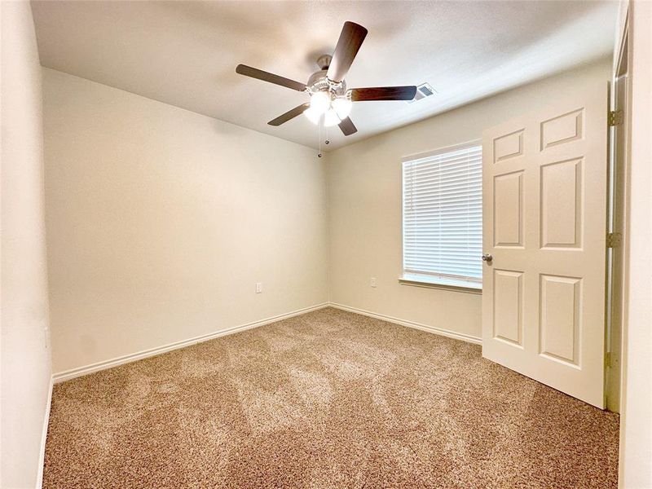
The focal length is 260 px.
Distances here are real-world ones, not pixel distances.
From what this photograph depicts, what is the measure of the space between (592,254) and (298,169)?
10.0ft

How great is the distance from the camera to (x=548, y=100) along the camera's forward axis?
2.12m

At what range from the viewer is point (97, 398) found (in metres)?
1.79

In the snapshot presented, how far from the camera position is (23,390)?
994 millimetres

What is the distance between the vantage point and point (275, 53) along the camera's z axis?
1.80 m

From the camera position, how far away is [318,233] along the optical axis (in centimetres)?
389

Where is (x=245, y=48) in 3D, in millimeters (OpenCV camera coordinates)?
(-537, -1311, 1753)

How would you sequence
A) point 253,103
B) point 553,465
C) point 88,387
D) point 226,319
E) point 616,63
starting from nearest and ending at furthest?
point 553,465, point 616,63, point 88,387, point 253,103, point 226,319

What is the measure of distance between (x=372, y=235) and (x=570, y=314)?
6.83 ft

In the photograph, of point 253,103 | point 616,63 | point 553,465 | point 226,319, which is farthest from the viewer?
point 226,319

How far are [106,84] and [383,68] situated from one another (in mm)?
2246

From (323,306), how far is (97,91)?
11.0ft

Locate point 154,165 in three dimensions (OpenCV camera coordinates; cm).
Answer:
(-159, -73, 242)

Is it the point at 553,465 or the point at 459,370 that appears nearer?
the point at 553,465

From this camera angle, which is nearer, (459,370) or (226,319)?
(459,370)

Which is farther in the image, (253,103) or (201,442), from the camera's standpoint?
(253,103)

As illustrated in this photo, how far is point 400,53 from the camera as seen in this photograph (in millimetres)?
1818

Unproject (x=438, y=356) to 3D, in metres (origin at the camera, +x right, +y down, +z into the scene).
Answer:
(1.00, 1.00, 2.33)

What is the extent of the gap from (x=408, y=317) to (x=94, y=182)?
3.32 metres

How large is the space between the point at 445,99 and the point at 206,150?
2423mm

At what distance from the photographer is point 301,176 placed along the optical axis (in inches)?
144

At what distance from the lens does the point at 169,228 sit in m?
2.53

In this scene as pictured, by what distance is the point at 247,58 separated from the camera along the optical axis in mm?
1853
